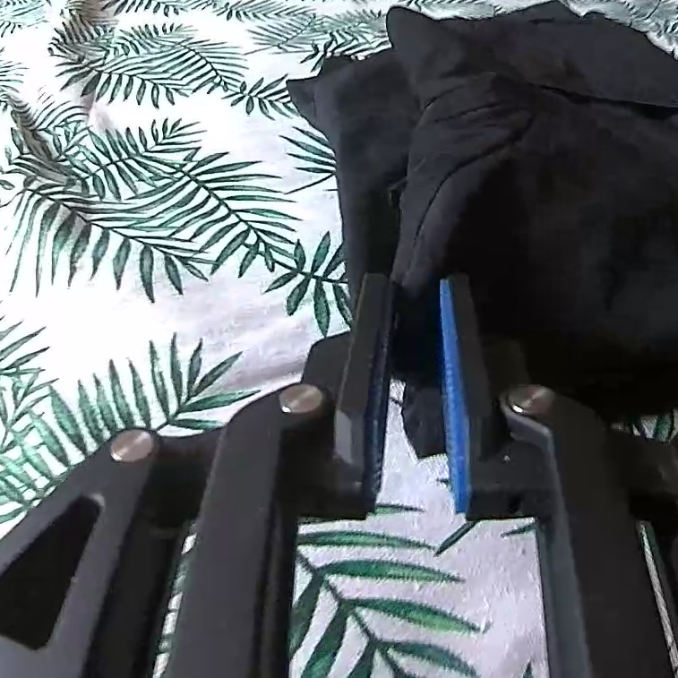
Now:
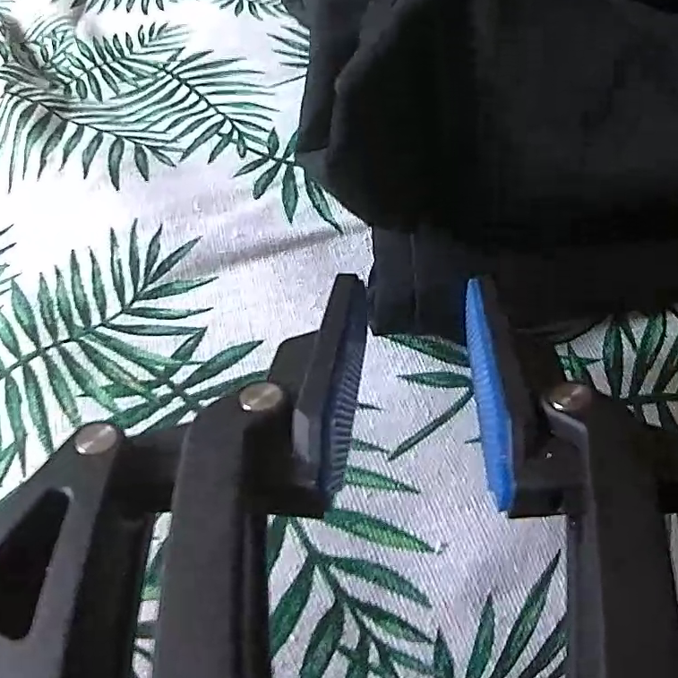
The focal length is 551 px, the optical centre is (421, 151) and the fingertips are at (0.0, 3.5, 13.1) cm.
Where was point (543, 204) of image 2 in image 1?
[570, 328]
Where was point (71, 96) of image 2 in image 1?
[89, 194]
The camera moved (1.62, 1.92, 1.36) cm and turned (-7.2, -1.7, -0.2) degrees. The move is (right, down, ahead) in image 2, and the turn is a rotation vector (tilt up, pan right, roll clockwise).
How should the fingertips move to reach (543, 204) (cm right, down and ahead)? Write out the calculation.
Same point in image 1: (570, 328)
Lens distortion: too large to triangulate
Estimated depth ~ 15.1 cm
Right of the camera = (x - centre x) * depth / focal length = (543 - 421) * 15.1 / 551 = 3.3 cm
Down from the camera = (y - centre y) * depth / focal length = (204 - 151) * 15.1 / 551 = 1.5 cm
Offset = (right, down, depth) - fingertips = (3.3, 1.5, 15.1) - (0.0, 3.5, 13.1) = (3.3, -2.0, 2.0) cm
Between the fingers? no
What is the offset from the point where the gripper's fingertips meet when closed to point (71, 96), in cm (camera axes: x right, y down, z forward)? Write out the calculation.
Same point in image 1: (89, 194)
Lens distortion: too large to triangulate
Estimated depth ~ 25.3 cm
Right of the camera ~ -19.0 cm
Down from the camera ~ -3.0 cm
Offset = (right, down, depth) - fingertips = (-19.0, -3.0, 25.3) - (0.0, 3.5, 13.1) = (-19.0, -6.5, 12.2) cm
Between the fingers? no
